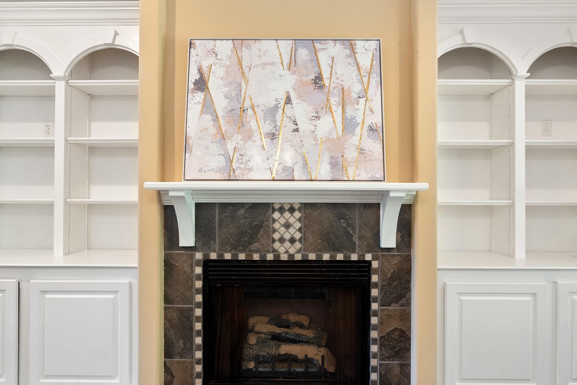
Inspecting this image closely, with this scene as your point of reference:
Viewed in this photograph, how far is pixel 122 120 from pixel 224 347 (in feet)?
5.69

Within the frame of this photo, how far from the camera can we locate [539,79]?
2.89 meters

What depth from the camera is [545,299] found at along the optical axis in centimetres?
235

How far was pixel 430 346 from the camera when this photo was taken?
2.23 m

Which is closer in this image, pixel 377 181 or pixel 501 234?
pixel 377 181

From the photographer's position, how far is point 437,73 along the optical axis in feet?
7.61

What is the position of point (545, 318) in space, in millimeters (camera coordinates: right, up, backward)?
(1437, -706, -2339)

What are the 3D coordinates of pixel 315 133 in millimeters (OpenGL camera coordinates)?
(147, 321, -2278)

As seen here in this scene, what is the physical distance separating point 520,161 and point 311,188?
1.46 meters

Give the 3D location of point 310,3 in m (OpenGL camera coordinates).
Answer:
(0.12, 1.07, -2.38)

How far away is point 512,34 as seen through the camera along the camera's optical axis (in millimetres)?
2648

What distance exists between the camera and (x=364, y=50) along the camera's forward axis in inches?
91.7

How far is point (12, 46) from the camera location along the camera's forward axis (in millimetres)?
2733

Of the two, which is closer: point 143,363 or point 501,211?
point 143,363

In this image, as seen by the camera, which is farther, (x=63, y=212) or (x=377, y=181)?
(x=63, y=212)

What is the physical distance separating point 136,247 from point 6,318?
0.88 meters

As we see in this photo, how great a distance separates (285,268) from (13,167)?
2162 millimetres

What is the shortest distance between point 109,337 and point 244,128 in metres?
1.39

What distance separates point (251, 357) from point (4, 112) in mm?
2455

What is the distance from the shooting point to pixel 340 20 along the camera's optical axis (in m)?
2.37

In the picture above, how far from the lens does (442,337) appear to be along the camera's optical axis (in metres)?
2.34
